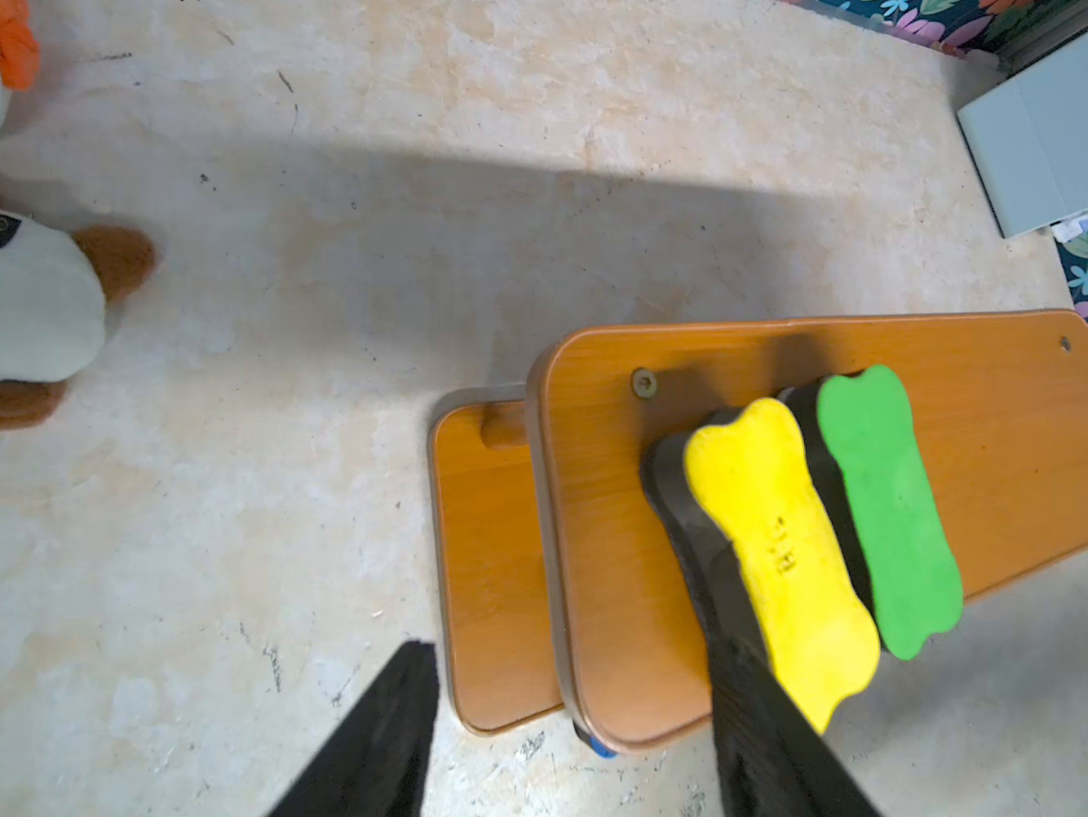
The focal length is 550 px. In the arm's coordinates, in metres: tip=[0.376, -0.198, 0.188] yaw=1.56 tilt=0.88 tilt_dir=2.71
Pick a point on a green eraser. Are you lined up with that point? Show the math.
Green eraser: pixel (861, 407)
Where the gripper would land if lowered straight down: (410, 589)
Error right in the picture ≈ 0.092 m
Error up in the picture ≈ 0.053 m
Picture right, in the arm's axes = (cos(yaw), sin(yaw)) = (cos(1.56), sin(1.56)) = (0.011, 1.000)
Picture up, in the arm's axes = (-sin(yaw), cos(yaw)) = (-1.000, 0.011)
Move = error right * picture right + error up * picture up = 0.092 * (0.011, 1.000) + 0.053 * (-1.000, 0.011) = (-0.052, 0.093) m
New position = tip + move = (0.376, -0.198) + (-0.052, 0.093) = (0.324, -0.105) m
Length of the move = sqrt((-0.052)^2 + 0.093^2) = 0.107 m
Lined up (within 0.02 m)? 0.107 >= 0.02, so no
